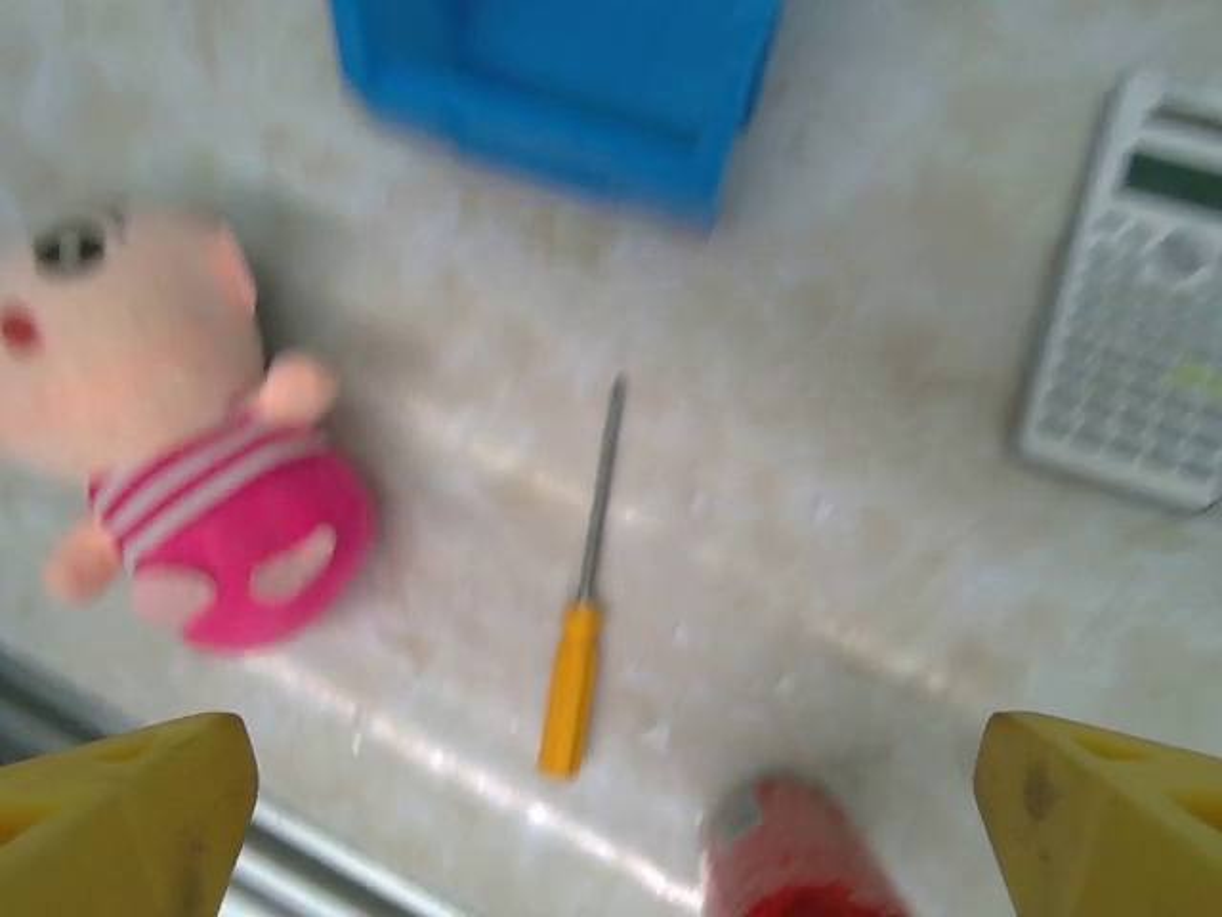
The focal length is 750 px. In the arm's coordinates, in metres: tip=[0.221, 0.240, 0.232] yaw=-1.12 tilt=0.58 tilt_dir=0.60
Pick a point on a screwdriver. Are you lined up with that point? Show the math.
Screwdriver: at (581, 593)
Going straight down, the gripper lands at: (661, 615)
Error right in the image ≈ -0.034 m
Error up in the image ≈ 0.010 m
Image right, in the arm's axes = (cos(yaw), sin(yaw)) = (cos(-1.12), sin(-1.12)) = (0.436, -0.900)
Image up, in the arm's axes = (-sin(yaw), cos(yaw)) = (0.900, 0.436)
Move = error right · image right + error up · image up = -0.034 · (0.436, -0.900) + 0.010 · (0.900, 0.436) = (-0.006, 0.035) m
Goal = tip + move = (0.221, 0.240) + (-0.006, 0.035) = (0.215, 0.275) m
Distance to move = √((-0.006)² + 0.035²) = 0.036 m
Lined up (within 0.02 m)? 0.036 ≥ 0.02, so no
